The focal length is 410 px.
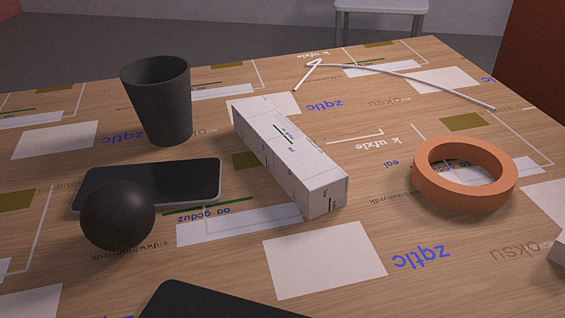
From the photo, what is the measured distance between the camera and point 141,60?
52.0 cm

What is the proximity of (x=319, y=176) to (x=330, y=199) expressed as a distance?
2.7cm

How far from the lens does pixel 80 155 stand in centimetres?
52.3

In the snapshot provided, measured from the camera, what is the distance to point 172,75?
1.762ft

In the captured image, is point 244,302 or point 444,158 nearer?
point 244,302

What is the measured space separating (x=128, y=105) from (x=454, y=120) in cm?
46.8

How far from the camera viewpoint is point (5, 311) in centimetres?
35.0

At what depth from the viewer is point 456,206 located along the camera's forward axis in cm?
41.8

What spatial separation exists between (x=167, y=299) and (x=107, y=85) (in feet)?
1.474

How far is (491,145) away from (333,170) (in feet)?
0.637

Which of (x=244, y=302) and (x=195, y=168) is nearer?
(x=244, y=302)

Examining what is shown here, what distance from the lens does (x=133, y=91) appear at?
18.61 inches

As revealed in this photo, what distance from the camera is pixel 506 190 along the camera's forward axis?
1.339 ft

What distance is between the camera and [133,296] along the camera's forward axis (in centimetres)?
35.6

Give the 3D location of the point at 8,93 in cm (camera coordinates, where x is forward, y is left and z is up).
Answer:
(66.5, 44.3, 10.5)

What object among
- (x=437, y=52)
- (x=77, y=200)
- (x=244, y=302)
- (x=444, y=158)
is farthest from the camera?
(x=437, y=52)

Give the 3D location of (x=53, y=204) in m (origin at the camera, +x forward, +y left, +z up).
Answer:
(0.453, 0.252, -0.050)

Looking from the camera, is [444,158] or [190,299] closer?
[190,299]

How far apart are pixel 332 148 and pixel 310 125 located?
0.060 metres

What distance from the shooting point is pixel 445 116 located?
56.2cm

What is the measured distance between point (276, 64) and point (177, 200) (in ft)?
1.180

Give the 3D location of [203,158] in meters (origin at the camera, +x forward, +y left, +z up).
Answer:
(0.495, 0.095, 0.001)

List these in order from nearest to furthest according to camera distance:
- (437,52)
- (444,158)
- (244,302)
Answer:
1. (244,302)
2. (444,158)
3. (437,52)
